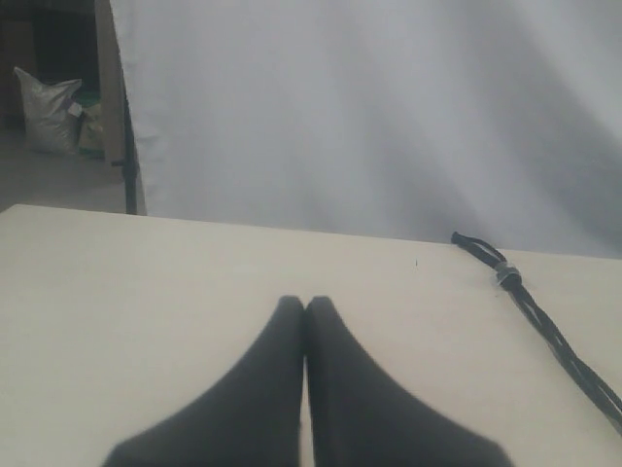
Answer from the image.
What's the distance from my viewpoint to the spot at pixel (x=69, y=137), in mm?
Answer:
Its depth is about 3272 millimetres.
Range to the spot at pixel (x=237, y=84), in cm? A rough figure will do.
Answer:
I'd say 90 centimetres.
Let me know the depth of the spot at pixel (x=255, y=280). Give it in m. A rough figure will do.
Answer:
The spot at pixel (x=255, y=280) sits about 0.58 metres away.
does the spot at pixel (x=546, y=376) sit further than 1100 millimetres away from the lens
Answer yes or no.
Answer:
no
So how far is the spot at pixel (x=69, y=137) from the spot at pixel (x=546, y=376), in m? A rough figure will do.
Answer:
~3.43 metres
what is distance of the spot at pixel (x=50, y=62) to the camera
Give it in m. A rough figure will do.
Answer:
The depth is 3.21 metres.
